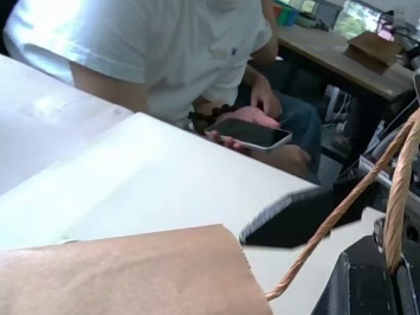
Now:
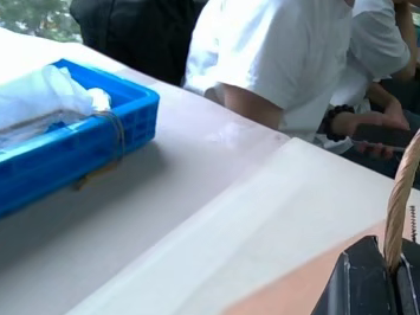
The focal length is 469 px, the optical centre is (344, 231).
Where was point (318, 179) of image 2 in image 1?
[166, 158]
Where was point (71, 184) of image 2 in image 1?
out of view
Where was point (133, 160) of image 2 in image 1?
out of view
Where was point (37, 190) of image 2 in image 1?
out of view
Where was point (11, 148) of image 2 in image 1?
out of view
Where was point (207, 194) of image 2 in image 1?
[13, 175]
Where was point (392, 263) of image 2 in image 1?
on the gripper
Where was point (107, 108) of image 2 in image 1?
out of view
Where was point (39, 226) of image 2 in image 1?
out of view
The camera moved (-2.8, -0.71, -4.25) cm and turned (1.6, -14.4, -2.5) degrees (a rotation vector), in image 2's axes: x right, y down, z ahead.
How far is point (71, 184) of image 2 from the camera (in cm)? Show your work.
Match in image 1: out of view, so can't triangulate
Depth ≈ 42.8 cm
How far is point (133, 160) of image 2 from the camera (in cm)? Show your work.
Match in image 1: out of view, so can't triangulate
Depth ≈ 49.6 cm
